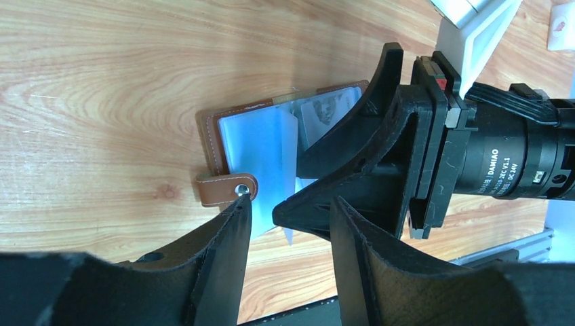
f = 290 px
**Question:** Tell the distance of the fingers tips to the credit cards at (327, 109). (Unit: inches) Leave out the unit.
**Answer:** 4.8

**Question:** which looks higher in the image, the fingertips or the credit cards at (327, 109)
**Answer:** the credit cards at (327, 109)

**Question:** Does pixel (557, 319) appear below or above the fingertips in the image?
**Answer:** below

